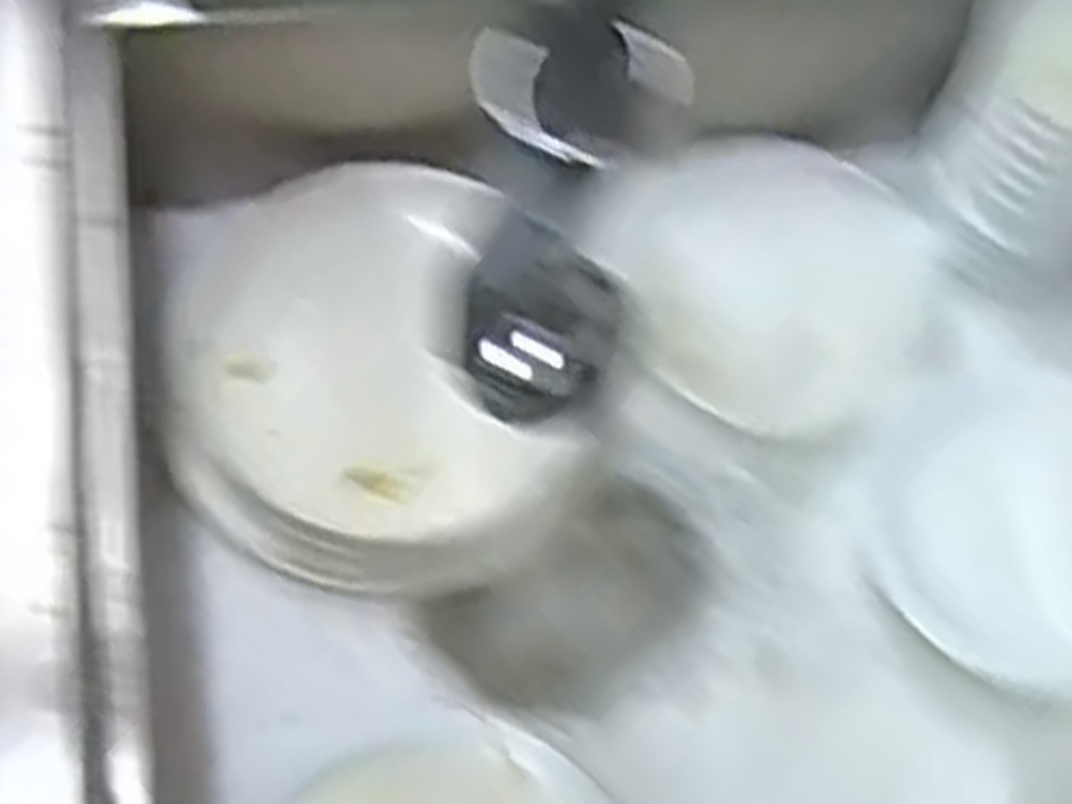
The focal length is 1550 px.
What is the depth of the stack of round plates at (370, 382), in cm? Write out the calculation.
Edge pixels: (381, 164), (381, 601)
Actual size ≈ 23.9 cm
Size in the image = 601 − 164 = 437 px
Distance = focal length × actual size / size in the image = 1550 × 23.9 / 437 = 84.8 cm
